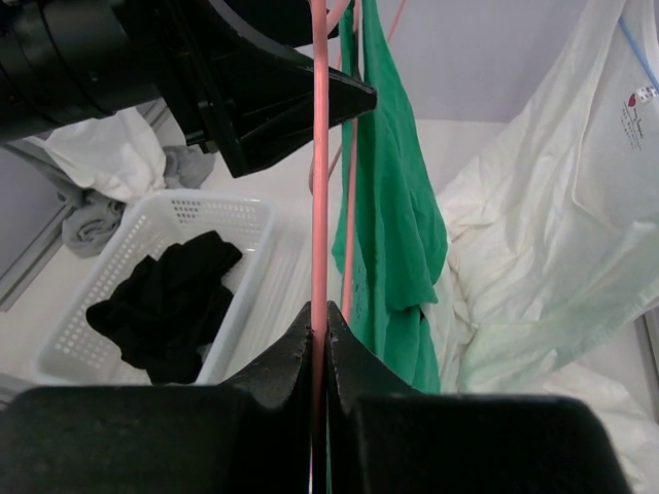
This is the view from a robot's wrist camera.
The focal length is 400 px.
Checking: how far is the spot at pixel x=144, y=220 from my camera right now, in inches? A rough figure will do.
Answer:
27
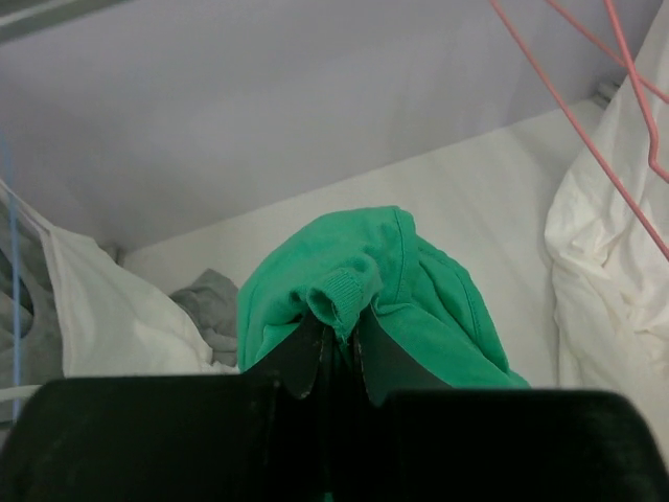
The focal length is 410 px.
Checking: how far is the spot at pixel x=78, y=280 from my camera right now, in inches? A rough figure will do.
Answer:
18
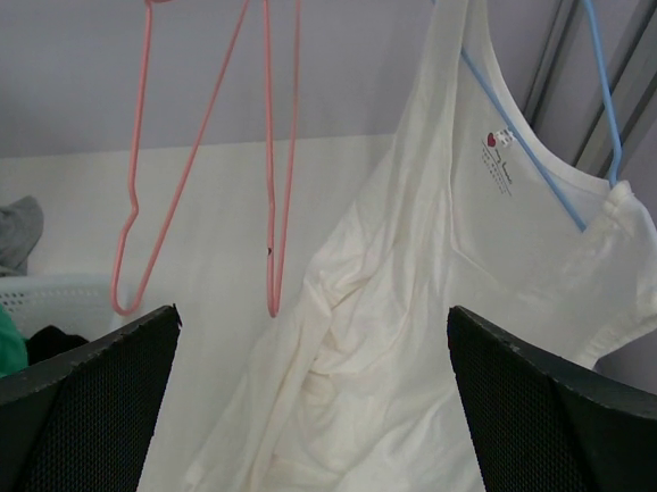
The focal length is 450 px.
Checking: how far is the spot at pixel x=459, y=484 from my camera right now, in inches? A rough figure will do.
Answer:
16
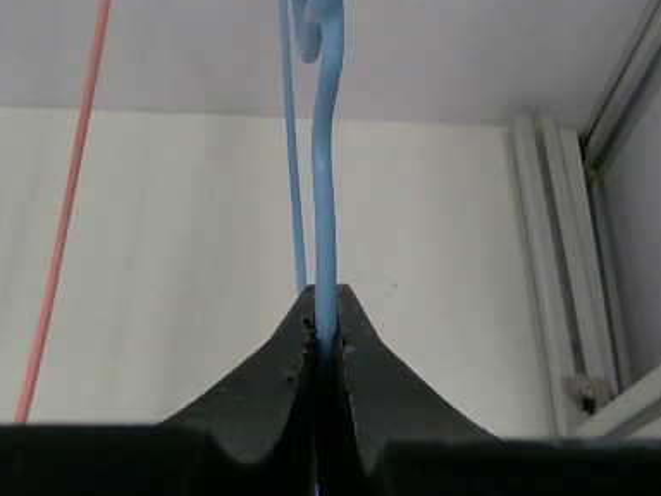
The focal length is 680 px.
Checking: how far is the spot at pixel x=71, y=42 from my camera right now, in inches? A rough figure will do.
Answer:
23
